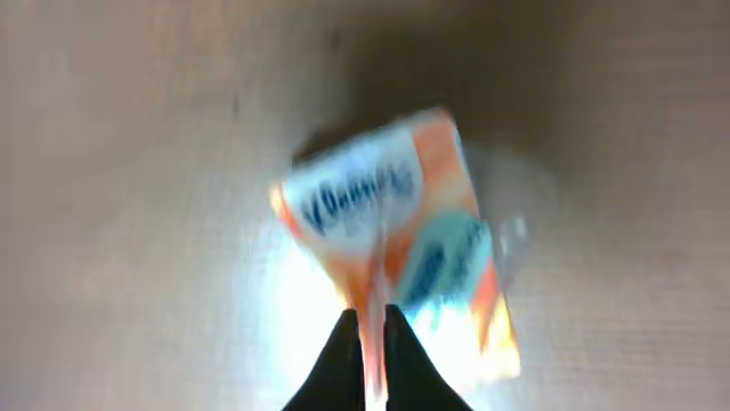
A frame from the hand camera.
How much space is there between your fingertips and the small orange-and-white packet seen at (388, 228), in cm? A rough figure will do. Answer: 3 centimeters
